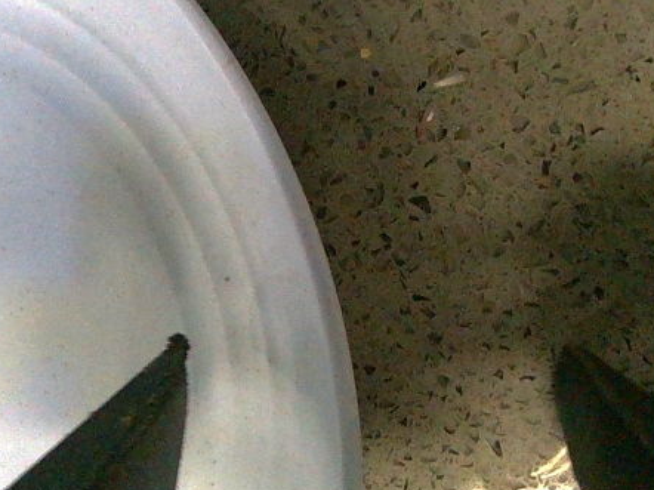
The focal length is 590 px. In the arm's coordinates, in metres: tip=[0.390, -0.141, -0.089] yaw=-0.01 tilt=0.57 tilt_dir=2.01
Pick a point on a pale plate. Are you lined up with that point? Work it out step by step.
Pale plate: at (22, 242)
Where the gripper would land: (364, 364)
Gap right in the picture ≈ -0.069 m
Gap up in the picture ≈ 0.019 m
Picture right, in the arm's axes = (cos(yaw), sin(yaw)) = (cos(-0.01), sin(-0.01)) = (1.000, -0.010)
Picture up, in the arm's axes = (-sin(yaw), cos(yaw)) = (0.010, 1.000)
Move = gap right * picture right + gap up * picture up = -0.069 * (1.000, -0.010) + 0.019 * (0.010, 1.000) = (-0.069, 0.020) m
Target = tip + move = (0.390, -0.141) + (-0.069, 0.020) = (0.321, -0.121) m
Length of the move = sqrt((-0.069)^2 + 0.020^2) = 0.072 m
Lined up (within 0.02 m)? 0.072 >= 0.02, so no
